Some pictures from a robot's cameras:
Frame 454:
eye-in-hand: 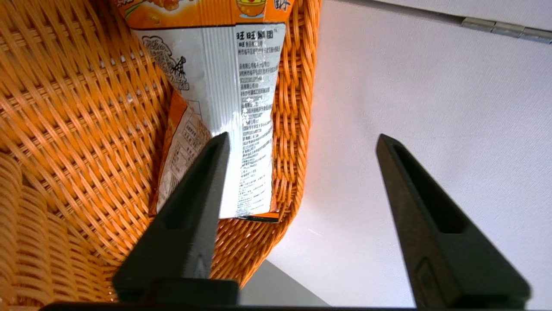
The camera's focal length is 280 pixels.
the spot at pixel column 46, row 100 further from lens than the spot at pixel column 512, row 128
No.
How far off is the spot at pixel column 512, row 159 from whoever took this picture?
Somewhere near 16.5 centimetres.
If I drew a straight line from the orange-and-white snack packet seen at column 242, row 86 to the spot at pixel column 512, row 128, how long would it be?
~15.2 centimetres
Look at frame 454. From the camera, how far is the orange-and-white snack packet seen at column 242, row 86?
Close to 13.3 centimetres.
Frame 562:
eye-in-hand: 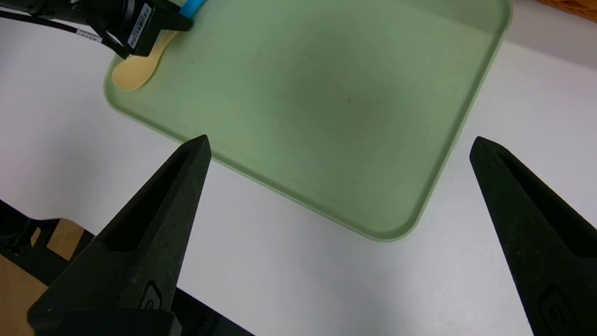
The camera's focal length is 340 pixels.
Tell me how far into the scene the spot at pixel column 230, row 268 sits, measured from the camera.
It's about 36.0 centimetres away.
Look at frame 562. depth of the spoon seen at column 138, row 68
Looks like 39.6 centimetres.
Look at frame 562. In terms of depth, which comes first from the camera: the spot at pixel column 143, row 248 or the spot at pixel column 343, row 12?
The spot at pixel column 143, row 248, it seems.
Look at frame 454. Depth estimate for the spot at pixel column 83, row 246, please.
The camera is 17.4 centimetres from the spot at pixel column 83, row 246.
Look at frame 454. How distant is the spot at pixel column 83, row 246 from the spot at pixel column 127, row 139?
About 7.2 centimetres apart.
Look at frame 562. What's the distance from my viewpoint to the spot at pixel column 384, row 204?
Somewhere near 32.6 centimetres.
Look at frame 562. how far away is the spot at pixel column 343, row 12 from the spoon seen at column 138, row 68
Around 24.0 centimetres.
